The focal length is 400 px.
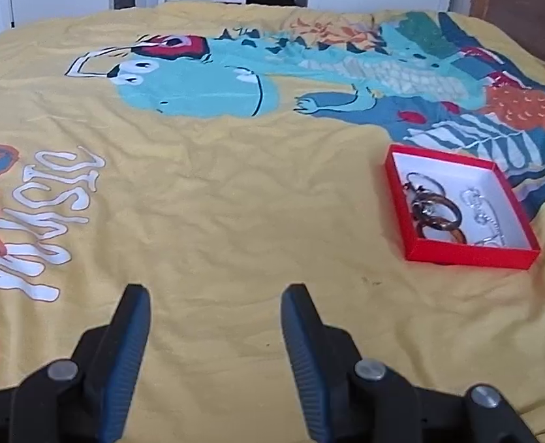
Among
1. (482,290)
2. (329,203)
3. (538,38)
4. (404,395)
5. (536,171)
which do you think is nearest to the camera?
(404,395)

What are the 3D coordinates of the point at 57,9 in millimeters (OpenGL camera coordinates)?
(-1164, 1172, -1763)

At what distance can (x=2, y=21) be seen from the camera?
1845mm

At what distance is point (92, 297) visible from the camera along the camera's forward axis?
1.178ft

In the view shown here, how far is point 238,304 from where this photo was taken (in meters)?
0.389

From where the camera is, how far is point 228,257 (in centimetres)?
43.7

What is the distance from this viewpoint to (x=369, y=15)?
1363 millimetres

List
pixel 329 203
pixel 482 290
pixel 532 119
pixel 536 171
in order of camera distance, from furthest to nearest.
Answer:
pixel 532 119
pixel 536 171
pixel 329 203
pixel 482 290

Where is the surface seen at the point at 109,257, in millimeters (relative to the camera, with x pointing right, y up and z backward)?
(-172, -41, -404)

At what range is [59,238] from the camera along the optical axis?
1.329ft

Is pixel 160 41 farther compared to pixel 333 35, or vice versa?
pixel 333 35

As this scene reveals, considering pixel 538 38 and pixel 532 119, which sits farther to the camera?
pixel 538 38

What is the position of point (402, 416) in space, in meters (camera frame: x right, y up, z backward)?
(0.026, -0.038, -0.069)

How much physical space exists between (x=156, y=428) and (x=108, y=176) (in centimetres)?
35.4

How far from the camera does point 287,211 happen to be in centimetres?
51.1

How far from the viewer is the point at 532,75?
2.971 feet

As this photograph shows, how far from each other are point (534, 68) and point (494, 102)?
0.911ft

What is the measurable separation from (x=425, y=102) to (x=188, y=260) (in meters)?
0.644

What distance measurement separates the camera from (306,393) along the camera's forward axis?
0.089 meters

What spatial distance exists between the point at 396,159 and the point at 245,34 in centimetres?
63.0

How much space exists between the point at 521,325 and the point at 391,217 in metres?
0.226

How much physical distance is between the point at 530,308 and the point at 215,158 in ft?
1.587
